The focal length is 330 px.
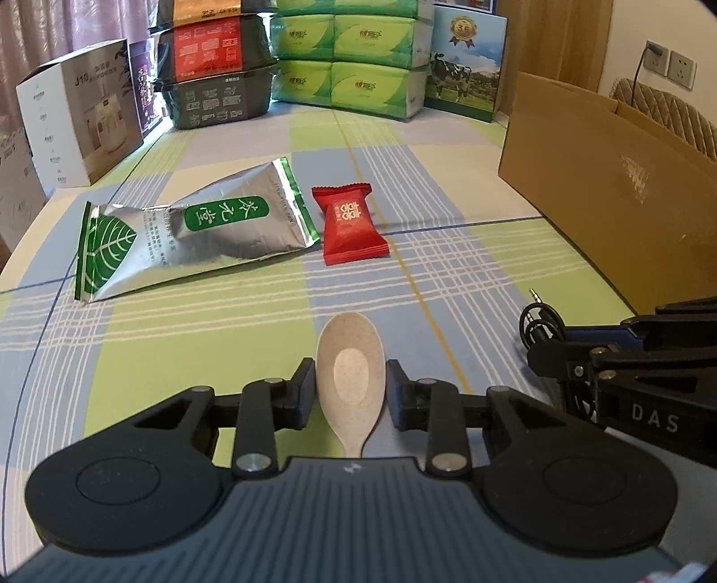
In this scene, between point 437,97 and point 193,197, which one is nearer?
point 193,197

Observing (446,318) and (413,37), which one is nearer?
(446,318)

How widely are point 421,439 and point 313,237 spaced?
16.0 centimetres

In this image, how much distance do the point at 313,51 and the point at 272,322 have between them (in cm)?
47.0

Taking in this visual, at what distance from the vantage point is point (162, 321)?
19.1 cm

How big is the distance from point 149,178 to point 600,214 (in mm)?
471

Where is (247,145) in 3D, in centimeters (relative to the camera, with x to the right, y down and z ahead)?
(-13.5, -17.9, 38.8)

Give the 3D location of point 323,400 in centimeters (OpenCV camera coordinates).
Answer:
(-1.3, 5.2, 14.6)

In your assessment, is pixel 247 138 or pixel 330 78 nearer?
pixel 247 138

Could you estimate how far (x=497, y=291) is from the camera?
219 millimetres

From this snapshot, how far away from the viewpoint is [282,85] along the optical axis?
1.663 ft

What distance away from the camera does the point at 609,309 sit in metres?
0.207

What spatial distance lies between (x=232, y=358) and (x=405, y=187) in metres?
0.229

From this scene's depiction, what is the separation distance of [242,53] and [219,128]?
12.2cm

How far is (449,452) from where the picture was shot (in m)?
0.063

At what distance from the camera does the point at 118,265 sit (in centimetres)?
19.8

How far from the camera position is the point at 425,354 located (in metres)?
0.182

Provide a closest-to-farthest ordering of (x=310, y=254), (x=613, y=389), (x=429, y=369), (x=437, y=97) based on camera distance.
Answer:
1. (x=613, y=389)
2. (x=429, y=369)
3. (x=310, y=254)
4. (x=437, y=97)

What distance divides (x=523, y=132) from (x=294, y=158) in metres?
0.252

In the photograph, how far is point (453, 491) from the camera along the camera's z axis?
51 millimetres

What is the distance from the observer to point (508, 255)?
24.8cm

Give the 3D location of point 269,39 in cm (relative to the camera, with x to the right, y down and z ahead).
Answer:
(-14.3, -42.5, 45.3)

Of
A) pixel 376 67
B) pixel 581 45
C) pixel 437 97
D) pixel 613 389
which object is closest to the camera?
pixel 613 389
